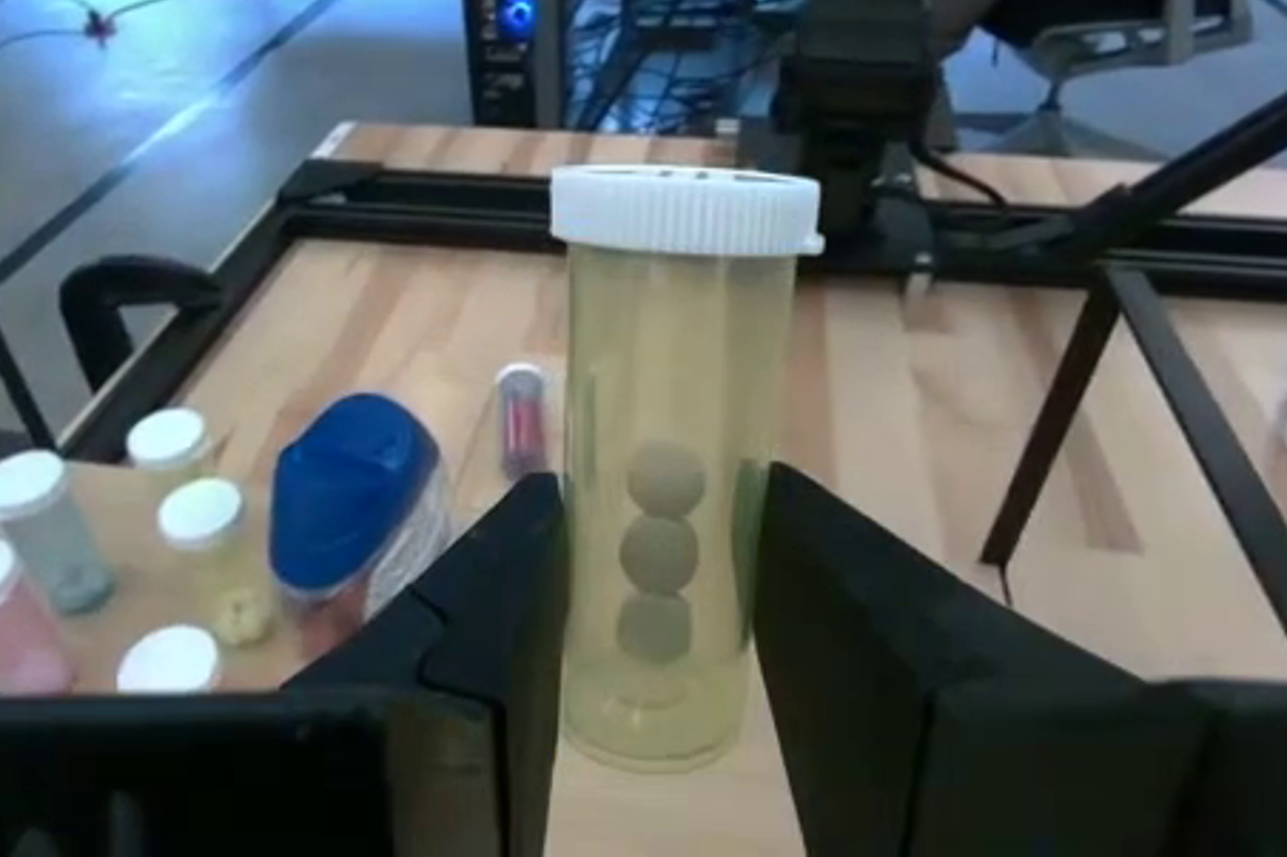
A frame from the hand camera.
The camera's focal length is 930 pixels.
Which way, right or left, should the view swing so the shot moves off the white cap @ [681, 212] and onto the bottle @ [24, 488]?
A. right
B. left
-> B
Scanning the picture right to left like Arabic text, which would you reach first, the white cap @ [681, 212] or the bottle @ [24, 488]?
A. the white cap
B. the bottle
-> A
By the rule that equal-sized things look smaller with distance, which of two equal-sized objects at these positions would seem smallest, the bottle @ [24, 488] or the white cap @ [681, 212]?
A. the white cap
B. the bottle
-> B
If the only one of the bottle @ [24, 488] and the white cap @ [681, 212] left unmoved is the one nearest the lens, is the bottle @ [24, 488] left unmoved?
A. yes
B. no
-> B
